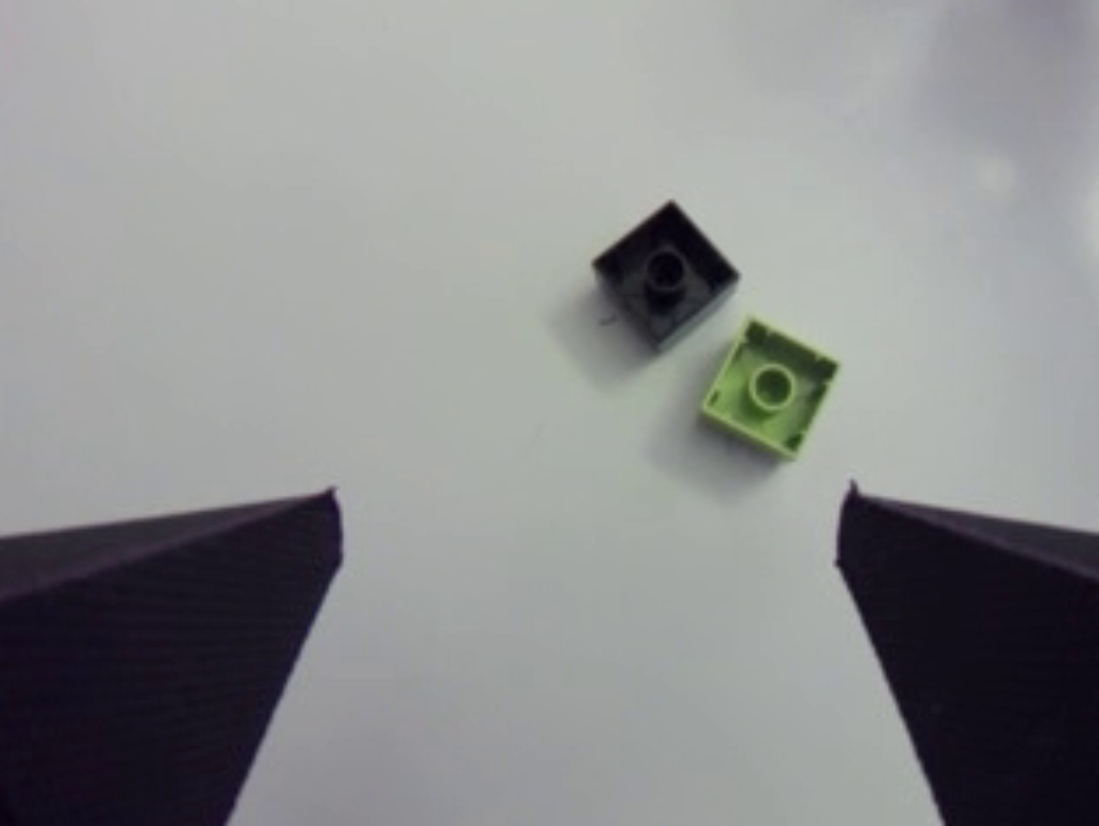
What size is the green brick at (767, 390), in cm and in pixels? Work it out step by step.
Actual span ≈ 3.2 cm
Endpoints: (744, 439), (792, 342)
Span in the image = √((792 - 744)² + (439 - 342)²) = 108 px
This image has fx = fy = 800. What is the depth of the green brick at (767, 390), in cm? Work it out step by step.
Depth = focal length × actual span / span in the image = 800 × 3.2 / 108 = 23.7 cm
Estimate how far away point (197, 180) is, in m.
0.281
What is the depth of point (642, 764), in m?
0.215
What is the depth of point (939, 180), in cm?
25.4
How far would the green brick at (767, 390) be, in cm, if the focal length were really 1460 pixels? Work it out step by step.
Depth = focal length × actual span / span in the image = 1460 × 3.2 / 108 = 43.3 cm
